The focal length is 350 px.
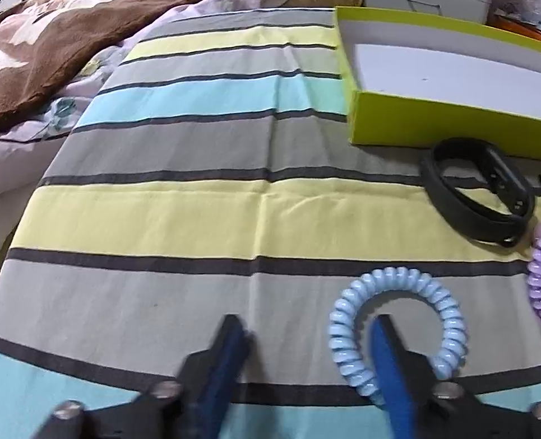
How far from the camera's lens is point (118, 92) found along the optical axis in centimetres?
24.4

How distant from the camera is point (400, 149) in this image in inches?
7.05

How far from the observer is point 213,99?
220 millimetres

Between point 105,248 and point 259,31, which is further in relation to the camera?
point 259,31

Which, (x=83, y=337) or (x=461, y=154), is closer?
(x=83, y=337)

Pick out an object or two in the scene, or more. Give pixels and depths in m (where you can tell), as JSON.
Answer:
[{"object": "brown blanket", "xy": [59, 35], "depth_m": 0.487}, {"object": "light blue coil hair tie", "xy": [451, 315]}, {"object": "striped cloth", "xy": [199, 214], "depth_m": 0.160}]

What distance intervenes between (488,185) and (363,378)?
127 millimetres

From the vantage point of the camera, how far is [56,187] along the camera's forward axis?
7.19 inches

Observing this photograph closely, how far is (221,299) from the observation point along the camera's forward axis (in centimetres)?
13.3

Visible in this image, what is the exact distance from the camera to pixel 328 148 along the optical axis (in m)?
0.181

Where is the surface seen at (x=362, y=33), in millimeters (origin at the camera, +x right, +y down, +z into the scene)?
(75, -161, 259)

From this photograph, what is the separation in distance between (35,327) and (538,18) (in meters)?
1.501

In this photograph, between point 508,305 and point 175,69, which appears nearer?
point 508,305

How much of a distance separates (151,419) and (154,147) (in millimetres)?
160

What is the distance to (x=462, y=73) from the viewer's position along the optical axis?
231 mm

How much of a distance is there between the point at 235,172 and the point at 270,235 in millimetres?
44

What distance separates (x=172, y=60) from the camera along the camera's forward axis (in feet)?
0.881

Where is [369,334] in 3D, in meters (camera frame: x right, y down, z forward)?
(0.035, 0.042, 0.116)
